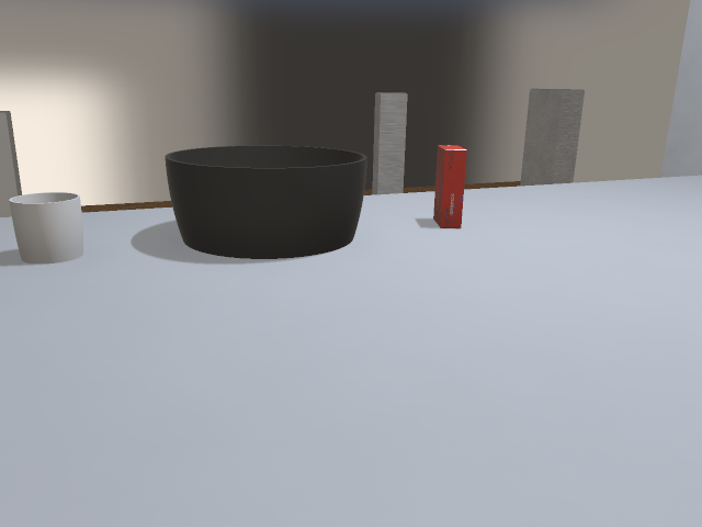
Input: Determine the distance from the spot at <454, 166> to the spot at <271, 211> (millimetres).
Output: 214
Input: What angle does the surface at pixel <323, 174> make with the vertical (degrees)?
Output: 1
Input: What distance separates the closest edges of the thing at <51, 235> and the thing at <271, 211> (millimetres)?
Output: 72
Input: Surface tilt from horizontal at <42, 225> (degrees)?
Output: 88
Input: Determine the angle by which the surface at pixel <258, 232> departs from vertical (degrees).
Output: 11
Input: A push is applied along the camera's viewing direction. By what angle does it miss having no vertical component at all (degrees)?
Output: 17
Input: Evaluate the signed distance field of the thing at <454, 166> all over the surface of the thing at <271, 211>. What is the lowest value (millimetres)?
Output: 84
